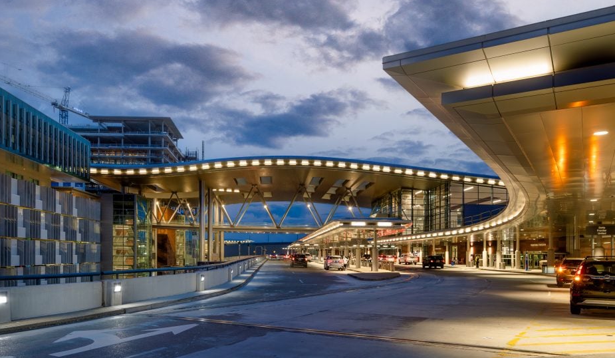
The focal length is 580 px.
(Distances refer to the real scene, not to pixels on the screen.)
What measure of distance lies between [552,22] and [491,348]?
639cm

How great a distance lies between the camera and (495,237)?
7243cm

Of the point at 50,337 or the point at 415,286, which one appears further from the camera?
the point at 415,286

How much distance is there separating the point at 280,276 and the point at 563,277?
65.2 feet

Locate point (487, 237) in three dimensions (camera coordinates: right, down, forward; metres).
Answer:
(22.48, 7.28, 72.24)

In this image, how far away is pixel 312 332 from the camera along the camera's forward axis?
508 inches

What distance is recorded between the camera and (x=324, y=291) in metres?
27.6

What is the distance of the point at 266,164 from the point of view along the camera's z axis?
63.0 metres

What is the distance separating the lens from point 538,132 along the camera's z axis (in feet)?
53.7

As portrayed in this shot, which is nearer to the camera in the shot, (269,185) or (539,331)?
(539,331)

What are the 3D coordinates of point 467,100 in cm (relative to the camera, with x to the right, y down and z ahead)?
(366, -181, 1321)

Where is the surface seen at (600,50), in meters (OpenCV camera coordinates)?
(5.99, -2.62, 11.78)

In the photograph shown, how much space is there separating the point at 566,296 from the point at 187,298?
16730mm

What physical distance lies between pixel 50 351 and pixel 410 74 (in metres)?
9.64

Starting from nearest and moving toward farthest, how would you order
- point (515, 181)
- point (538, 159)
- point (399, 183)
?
point (538, 159) → point (515, 181) → point (399, 183)

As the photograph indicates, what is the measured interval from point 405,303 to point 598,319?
6431 millimetres

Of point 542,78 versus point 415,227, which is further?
point 415,227

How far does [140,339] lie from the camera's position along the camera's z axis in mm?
11818

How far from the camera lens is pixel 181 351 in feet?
34.4

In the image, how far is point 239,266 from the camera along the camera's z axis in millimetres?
41998

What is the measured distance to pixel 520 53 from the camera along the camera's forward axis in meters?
12.2

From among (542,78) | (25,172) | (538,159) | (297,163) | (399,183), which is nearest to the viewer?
(542,78)

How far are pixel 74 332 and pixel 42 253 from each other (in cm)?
3560
